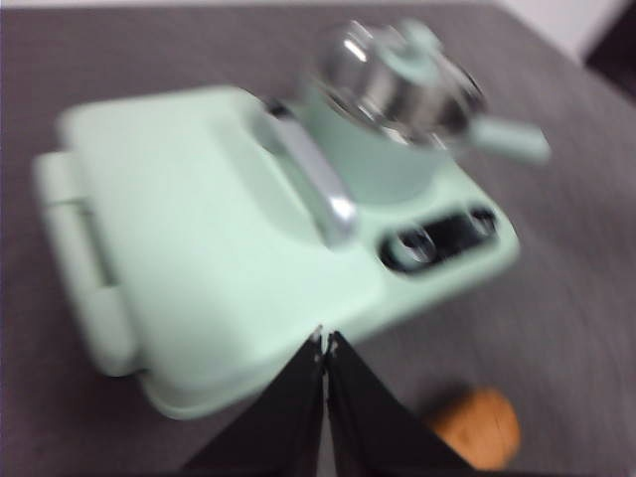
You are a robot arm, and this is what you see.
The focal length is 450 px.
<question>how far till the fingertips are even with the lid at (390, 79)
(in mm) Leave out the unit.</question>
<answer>300</answer>
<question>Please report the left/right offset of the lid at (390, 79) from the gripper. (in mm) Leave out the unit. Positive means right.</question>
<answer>53</answer>
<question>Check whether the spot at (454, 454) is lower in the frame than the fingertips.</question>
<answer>yes</answer>
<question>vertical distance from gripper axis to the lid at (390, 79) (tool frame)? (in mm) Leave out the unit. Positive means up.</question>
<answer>64</answer>
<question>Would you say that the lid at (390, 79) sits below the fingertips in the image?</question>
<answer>no</answer>
